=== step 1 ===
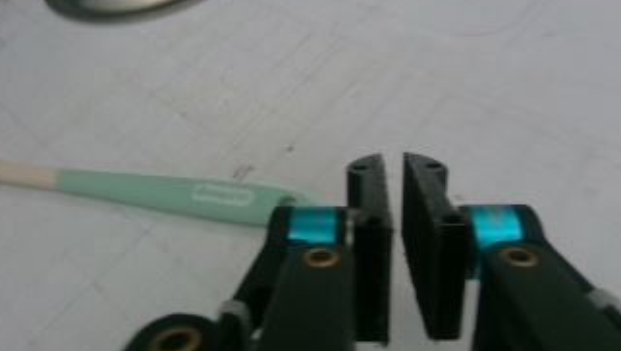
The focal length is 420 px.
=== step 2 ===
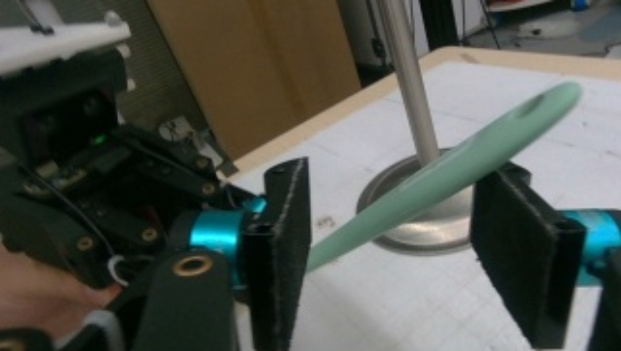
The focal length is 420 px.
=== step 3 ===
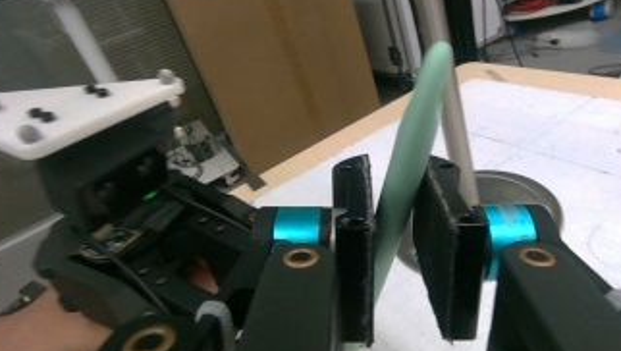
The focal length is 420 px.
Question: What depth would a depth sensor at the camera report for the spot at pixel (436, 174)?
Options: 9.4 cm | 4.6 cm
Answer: 9.4 cm

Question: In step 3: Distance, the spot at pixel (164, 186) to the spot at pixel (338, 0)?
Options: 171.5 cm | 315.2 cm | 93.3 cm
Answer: 171.5 cm

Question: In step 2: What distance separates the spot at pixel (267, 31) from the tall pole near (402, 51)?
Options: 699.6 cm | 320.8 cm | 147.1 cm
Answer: 147.1 cm

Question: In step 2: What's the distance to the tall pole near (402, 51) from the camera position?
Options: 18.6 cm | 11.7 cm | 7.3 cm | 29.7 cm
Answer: 29.7 cm

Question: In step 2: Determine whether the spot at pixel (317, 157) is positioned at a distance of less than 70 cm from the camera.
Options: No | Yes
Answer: Yes

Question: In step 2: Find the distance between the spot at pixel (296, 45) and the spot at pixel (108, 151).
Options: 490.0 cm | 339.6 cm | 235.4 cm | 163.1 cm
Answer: 163.1 cm

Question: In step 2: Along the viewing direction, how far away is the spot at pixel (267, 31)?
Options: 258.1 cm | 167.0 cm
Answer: 167.0 cm

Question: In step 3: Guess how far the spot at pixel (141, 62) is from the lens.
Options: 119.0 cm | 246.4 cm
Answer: 246.4 cm

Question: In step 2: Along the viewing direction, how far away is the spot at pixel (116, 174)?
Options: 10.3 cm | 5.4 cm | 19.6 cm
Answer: 19.6 cm

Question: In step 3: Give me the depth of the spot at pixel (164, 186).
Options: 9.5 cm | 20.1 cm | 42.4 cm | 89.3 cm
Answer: 20.1 cm

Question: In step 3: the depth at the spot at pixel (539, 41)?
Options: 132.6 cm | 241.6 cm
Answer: 241.6 cm

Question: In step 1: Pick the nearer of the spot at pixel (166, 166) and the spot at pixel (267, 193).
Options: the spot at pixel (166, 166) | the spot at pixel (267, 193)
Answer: the spot at pixel (267, 193)

